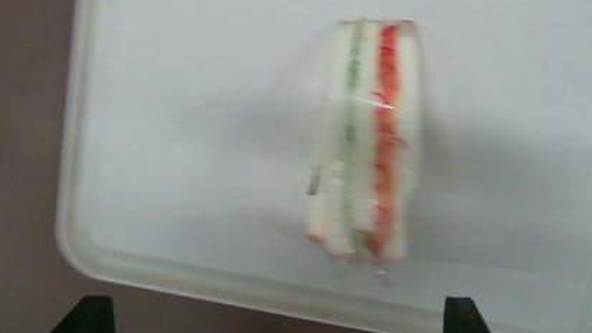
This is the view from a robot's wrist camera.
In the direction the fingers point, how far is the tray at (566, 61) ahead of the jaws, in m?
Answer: In the gripper's forward direction, the gap from the tips to the tray at (566, 61) measures 0.193 meters.
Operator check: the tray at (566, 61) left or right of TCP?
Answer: For alignment with the tray at (566, 61), the direction of travel is right.
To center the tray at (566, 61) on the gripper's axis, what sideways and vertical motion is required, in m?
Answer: The sideways and vertical offset from the gripper's axis to the tray at (566, 61) is 0.163 meters to the right and 0.061 meters up.
